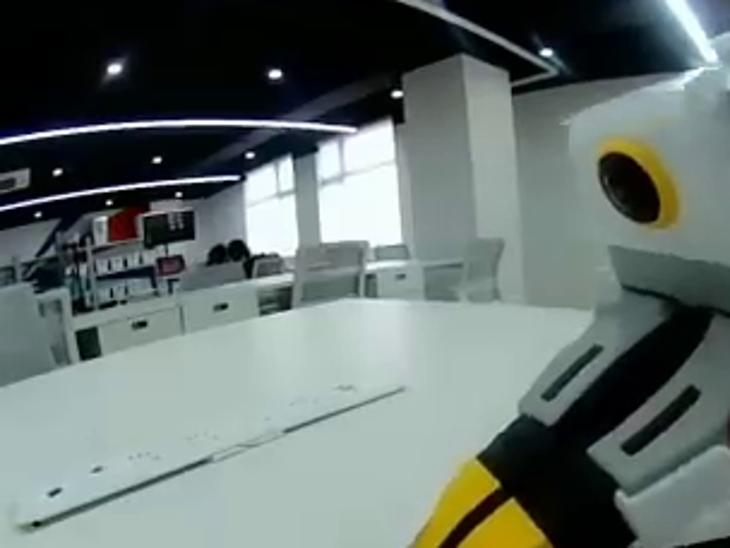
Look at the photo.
| the surface at [315, 212] behind the surface at [608, 344] (depth) | 6.02 metres |
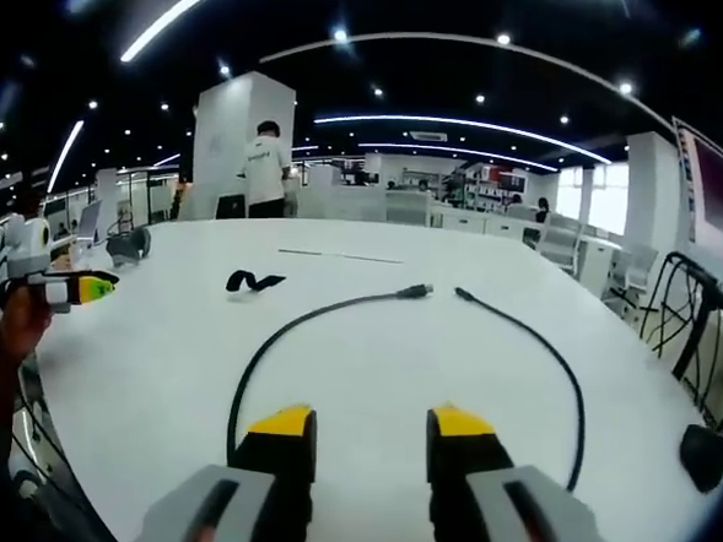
| the surface at [150, 256] behind the surface at [163, 280] (depth) | 0.16 metres |
